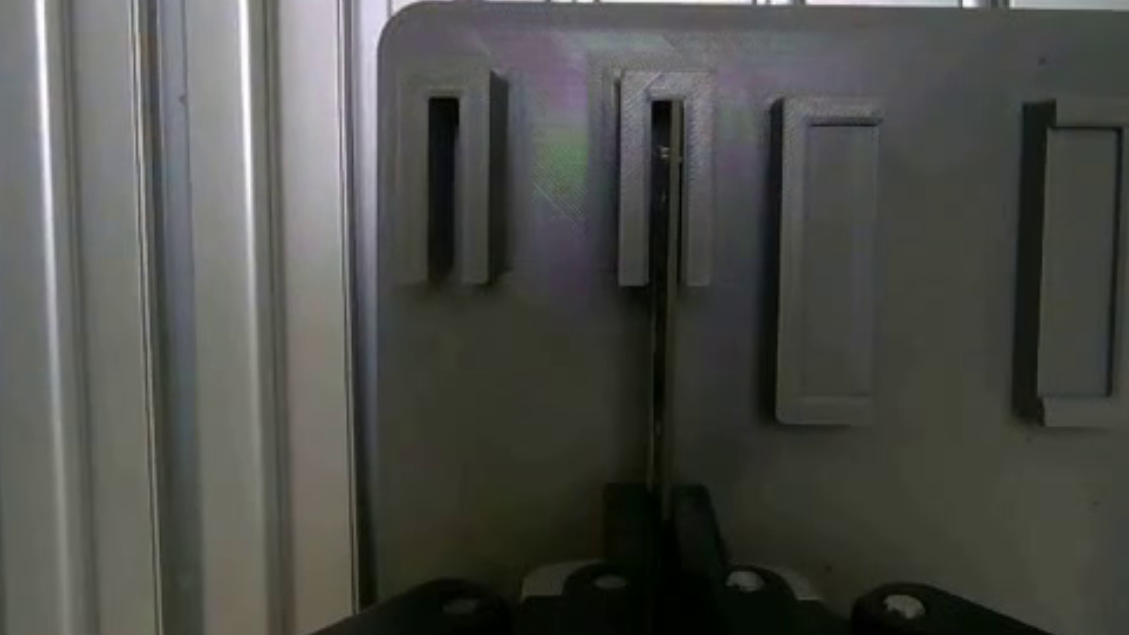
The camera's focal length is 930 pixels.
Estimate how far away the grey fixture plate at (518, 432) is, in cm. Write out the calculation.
Real size ≈ 11.0 cm
Edge pixels: (850, 596), (861, 11)
Size in pixels = sqrt((861 - 850)^2 + (596 - 11)^2) = 585 px
Depth = focal length * real size / size in pixels = 930 * 11.0 / 585 = 17.5 cm
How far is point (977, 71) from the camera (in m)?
0.17
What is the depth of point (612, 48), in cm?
16.9
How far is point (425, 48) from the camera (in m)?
0.17
